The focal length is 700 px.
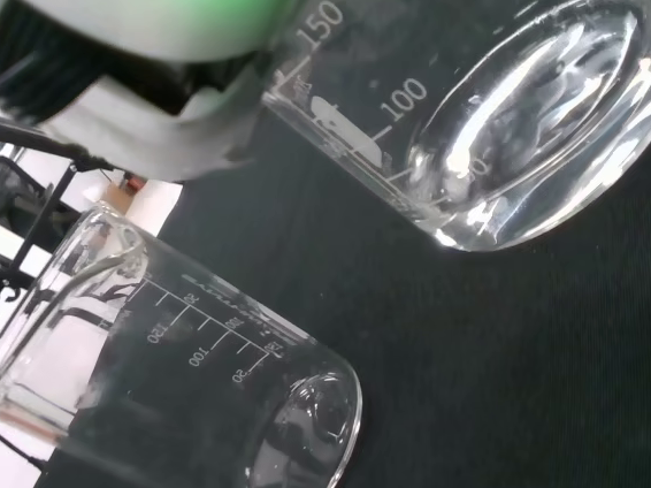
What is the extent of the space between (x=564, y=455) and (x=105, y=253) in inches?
4.58

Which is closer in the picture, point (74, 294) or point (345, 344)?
point (74, 294)

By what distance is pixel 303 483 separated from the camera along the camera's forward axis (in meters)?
0.208

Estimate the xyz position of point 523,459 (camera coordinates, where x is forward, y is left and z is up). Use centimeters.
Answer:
(15.9, -4.5, -4.9)

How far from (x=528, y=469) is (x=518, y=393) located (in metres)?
0.021

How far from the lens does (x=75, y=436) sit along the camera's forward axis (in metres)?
0.182

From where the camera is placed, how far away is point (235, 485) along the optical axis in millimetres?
205

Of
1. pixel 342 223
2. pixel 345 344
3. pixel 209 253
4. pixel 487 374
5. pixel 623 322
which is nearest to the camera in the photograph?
pixel 623 322

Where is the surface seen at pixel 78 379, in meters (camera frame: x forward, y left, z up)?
(0.176, 0.061, -0.034)

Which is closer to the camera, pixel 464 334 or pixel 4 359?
pixel 4 359

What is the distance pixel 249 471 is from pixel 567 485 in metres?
0.095

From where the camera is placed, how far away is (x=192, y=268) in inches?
7.93

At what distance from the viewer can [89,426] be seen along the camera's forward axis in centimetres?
18.1

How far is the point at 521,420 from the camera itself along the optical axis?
0.166 meters

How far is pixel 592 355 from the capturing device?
0.527 ft

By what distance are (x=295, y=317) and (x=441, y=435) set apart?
0.393ft

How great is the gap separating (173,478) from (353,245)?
0.416ft

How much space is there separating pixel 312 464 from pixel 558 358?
0.082 metres

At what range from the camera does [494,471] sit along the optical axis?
163 millimetres

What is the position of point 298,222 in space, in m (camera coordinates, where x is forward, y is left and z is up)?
(0.355, 0.014, 0.011)

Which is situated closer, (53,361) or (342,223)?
(53,361)

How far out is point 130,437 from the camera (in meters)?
0.186

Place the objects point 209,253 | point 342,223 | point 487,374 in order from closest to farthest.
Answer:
point 487,374, point 342,223, point 209,253
